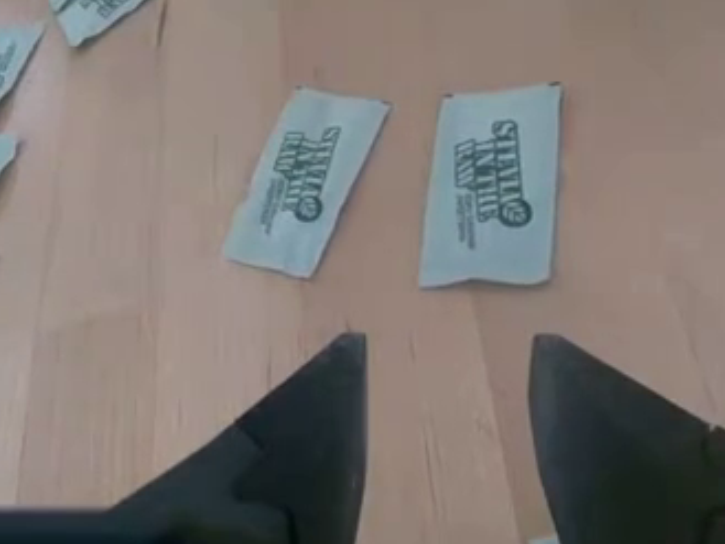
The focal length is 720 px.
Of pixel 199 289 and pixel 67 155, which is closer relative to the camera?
pixel 199 289

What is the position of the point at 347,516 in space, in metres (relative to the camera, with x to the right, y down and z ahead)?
(-0.002, 0.030, 0.087)

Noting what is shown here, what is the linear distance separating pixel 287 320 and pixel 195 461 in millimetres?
132

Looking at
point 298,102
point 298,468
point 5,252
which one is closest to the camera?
point 298,468

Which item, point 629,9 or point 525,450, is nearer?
point 525,450

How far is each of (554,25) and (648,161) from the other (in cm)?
5.7

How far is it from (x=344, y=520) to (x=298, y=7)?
0.697ft

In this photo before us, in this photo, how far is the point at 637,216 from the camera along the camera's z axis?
176mm

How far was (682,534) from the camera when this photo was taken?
0.209ft

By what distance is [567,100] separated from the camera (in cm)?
19.8

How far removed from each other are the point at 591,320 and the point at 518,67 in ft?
0.271

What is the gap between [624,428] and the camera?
0.075m

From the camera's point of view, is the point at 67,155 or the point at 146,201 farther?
the point at 67,155

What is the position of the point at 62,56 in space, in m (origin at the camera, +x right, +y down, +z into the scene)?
(-0.123, -0.089, 0.296)

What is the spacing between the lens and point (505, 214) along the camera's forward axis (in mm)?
190

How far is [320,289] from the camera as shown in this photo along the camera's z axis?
201 millimetres

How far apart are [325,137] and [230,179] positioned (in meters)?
0.034

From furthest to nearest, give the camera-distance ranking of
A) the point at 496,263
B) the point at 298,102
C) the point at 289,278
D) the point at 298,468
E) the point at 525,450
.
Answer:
the point at 298,102 → the point at 289,278 → the point at 496,263 → the point at 525,450 → the point at 298,468

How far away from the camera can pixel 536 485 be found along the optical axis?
0.519 ft

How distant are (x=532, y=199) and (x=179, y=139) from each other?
0.416 feet

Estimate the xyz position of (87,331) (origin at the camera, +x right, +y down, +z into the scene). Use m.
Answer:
(-0.086, 0.019, 0.226)

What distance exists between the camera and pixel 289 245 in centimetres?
21.2

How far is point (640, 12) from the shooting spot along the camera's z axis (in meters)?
0.202
